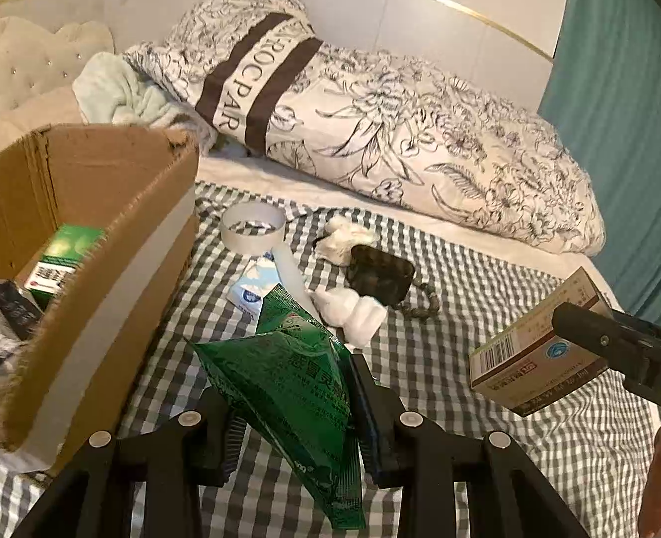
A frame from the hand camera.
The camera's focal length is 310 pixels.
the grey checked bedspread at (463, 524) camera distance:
17 centimetres
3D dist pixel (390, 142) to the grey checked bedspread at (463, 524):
50 centimetres
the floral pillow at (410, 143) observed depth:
47 centimetres
